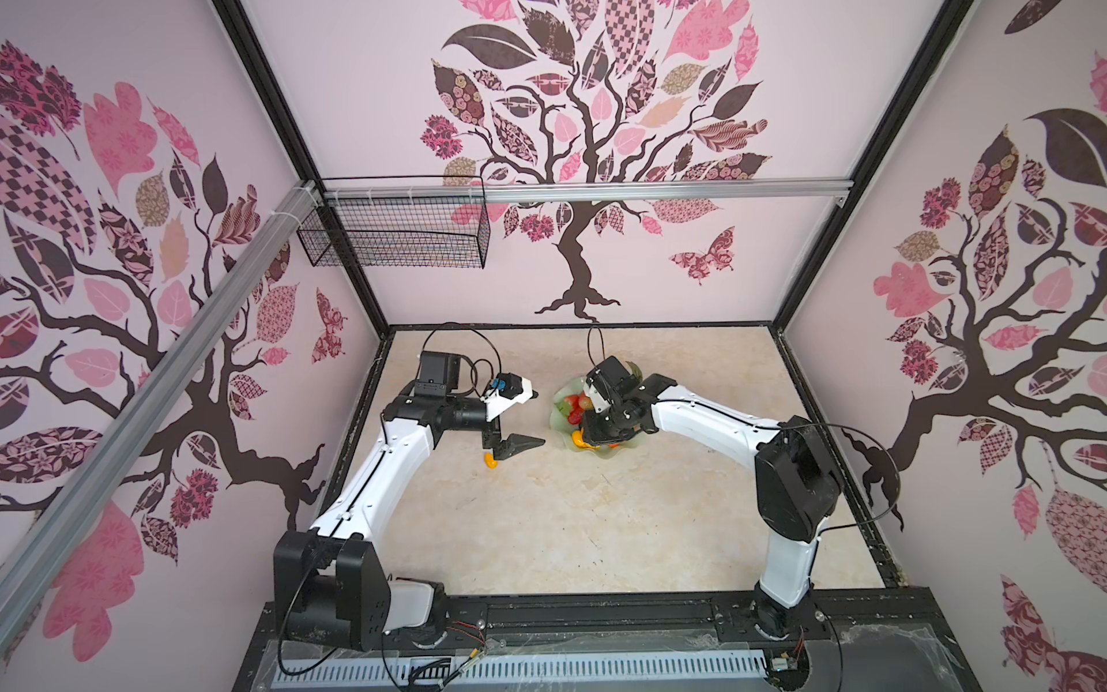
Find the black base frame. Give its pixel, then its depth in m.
(873, 638), 0.743 m
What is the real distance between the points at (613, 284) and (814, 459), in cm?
77.9
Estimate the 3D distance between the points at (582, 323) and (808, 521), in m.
0.86
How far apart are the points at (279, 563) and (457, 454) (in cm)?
56.5
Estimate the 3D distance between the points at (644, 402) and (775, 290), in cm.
80.2
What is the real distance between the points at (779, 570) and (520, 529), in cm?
48.5
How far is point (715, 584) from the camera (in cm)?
80.3
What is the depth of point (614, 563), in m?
0.83
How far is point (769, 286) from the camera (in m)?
1.22
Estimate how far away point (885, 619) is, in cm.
77.3
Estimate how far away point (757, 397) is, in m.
1.08
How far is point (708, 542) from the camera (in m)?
0.86
